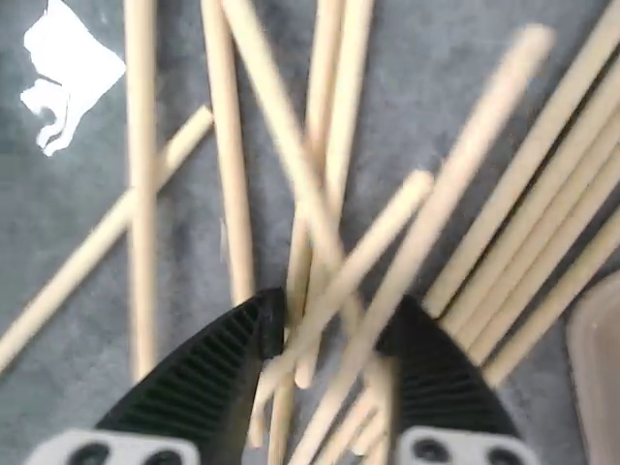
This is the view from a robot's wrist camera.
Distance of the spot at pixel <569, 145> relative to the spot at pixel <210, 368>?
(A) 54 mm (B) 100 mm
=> B
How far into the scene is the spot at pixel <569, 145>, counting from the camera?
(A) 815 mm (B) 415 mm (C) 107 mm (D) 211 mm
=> C
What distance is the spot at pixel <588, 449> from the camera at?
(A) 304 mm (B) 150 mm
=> B
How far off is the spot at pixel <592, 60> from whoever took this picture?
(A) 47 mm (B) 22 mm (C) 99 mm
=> C
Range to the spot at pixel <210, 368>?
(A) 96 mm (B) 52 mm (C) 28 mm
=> A
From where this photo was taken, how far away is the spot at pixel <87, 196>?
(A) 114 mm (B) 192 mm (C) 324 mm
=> A
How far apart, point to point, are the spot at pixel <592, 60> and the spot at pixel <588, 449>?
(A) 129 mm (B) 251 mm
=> A
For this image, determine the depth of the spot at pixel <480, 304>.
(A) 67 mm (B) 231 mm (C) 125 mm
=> C
